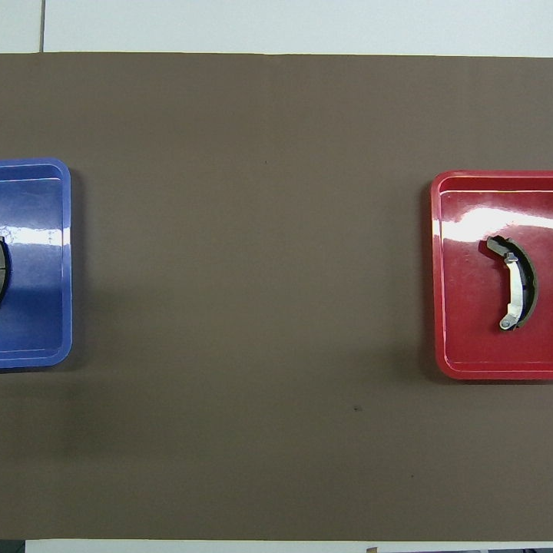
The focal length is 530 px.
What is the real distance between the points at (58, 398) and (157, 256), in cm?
27.5
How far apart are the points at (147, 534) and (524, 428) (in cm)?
61.4
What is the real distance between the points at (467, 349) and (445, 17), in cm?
57.0
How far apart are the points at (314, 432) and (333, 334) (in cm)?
15.6
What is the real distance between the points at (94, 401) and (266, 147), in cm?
50.2
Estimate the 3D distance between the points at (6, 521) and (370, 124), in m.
0.860
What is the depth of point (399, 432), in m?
0.835
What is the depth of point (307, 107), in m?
0.890
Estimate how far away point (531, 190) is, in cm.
86.9
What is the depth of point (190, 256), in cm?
86.6
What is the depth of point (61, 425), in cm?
83.3
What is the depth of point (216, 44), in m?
0.909
